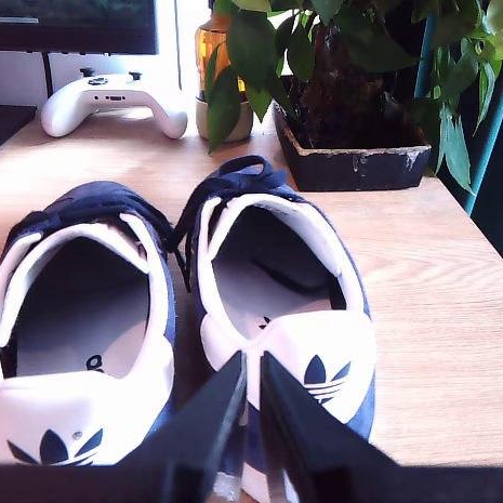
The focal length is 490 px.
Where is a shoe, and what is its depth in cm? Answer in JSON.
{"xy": [68, 296], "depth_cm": 23.6}
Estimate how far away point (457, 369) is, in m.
0.287
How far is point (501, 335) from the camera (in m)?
0.310
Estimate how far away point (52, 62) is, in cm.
56.3
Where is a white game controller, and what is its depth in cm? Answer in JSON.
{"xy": [92, 94], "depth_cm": 54.5}
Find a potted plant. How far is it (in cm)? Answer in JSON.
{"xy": [347, 137], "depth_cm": 50.9}
